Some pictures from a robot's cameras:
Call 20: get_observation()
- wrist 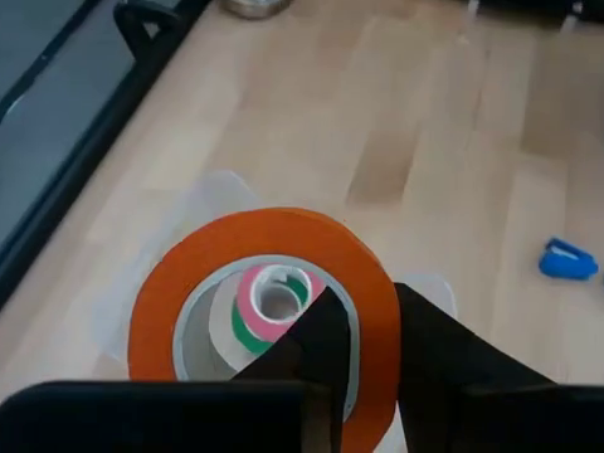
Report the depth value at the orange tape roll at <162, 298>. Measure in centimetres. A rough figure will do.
9 centimetres
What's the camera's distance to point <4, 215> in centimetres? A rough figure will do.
143 centimetres
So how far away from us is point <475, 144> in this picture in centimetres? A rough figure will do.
38 centimetres
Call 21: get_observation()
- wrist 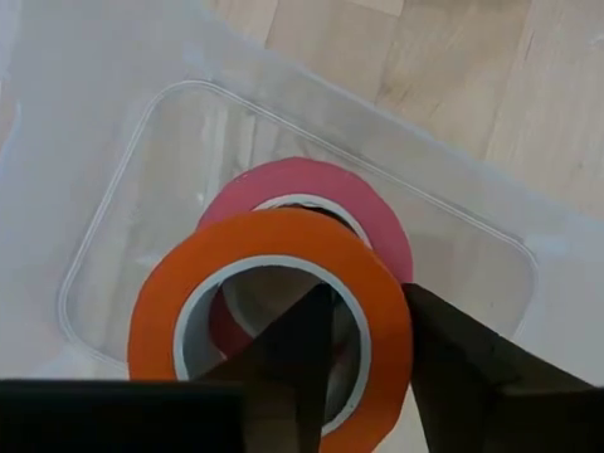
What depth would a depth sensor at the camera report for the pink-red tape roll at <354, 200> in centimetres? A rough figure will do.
11 centimetres
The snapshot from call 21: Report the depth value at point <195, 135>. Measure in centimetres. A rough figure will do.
16 centimetres
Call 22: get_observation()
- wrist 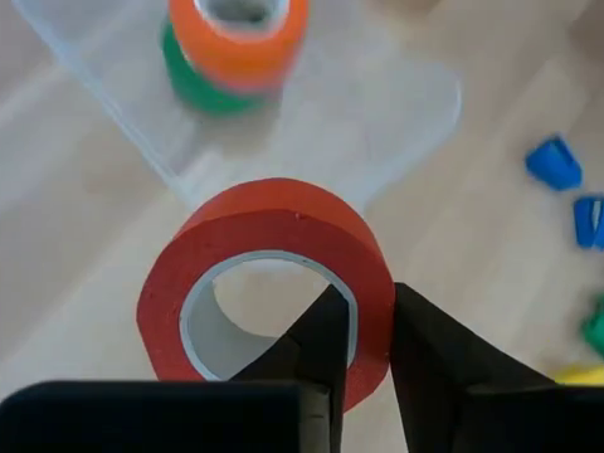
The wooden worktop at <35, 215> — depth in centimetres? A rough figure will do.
22 centimetres
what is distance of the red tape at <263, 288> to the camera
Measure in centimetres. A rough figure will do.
24 centimetres
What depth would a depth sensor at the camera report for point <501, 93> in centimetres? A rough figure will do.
29 centimetres
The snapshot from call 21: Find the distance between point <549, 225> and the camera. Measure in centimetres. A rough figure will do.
16 centimetres
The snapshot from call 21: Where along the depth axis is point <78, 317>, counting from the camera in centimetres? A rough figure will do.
17 centimetres
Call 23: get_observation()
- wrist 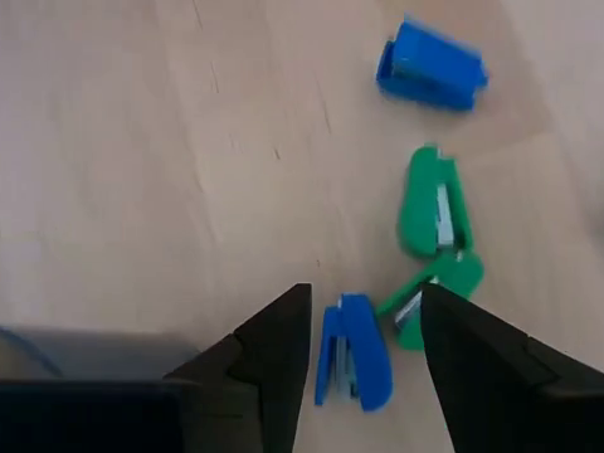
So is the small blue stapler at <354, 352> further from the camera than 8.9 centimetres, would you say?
Yes
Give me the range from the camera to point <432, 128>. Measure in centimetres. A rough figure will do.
16 centimetres
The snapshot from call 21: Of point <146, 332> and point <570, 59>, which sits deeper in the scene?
Point <570, 59>
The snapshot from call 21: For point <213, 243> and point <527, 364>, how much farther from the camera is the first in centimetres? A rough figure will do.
3 centimetres
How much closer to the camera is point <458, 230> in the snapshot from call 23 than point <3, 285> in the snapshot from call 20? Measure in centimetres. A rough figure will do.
20 centimetres
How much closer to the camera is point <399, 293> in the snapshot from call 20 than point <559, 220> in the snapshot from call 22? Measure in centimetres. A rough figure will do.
19 centimetres
